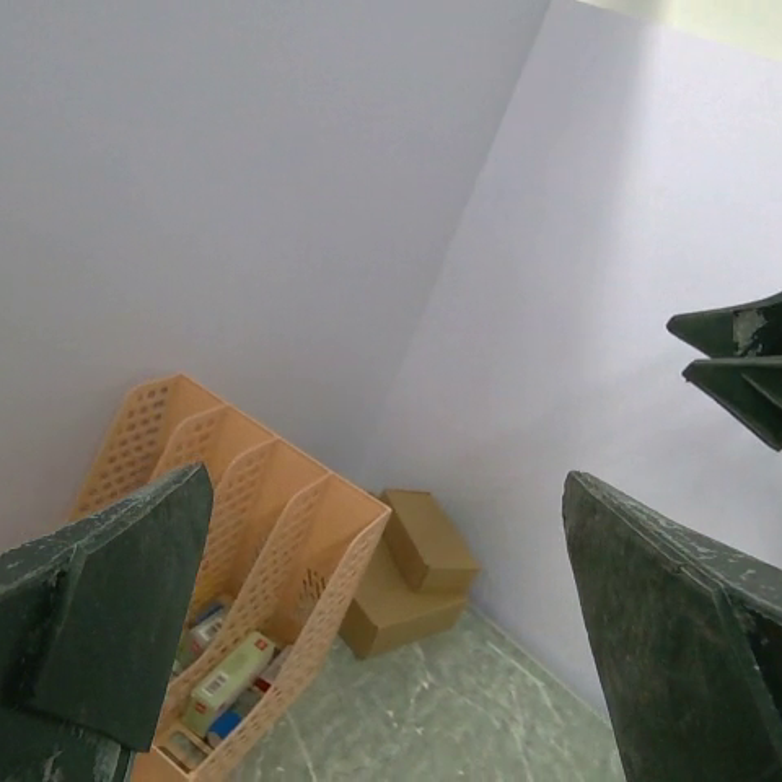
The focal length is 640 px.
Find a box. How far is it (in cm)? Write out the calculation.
Location: (429, 549)
Edge pixels: (397, 491), (452, 592)
Size in pixels = √((452 - 397)² + (592 - 491)²) = 115 px
Real size ≈ 17.9 cm
Depth = focal length × real size / size in pixels = 640 × 17.9 / 115 = 99.6 cm
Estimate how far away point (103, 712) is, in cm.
9.6
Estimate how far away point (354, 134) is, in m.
0.787
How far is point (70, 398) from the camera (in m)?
0.715
